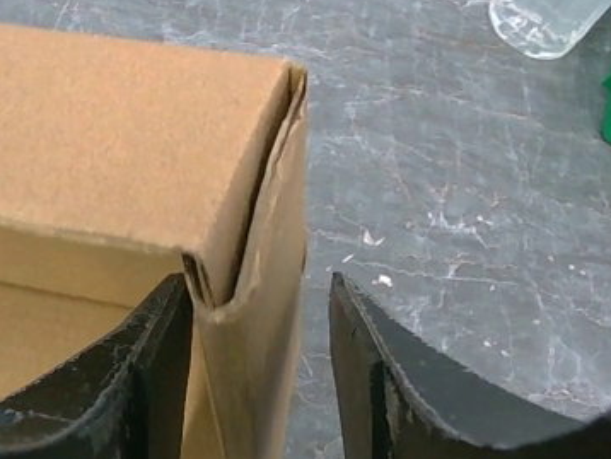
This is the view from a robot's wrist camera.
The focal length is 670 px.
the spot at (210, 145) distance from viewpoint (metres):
0.12
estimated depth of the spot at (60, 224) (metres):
0.11
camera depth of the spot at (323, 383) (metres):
0.34
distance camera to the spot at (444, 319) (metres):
0.37
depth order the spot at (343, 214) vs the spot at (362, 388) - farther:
spot at (343, 214)
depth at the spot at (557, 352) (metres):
0.38
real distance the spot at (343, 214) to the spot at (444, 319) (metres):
0.08
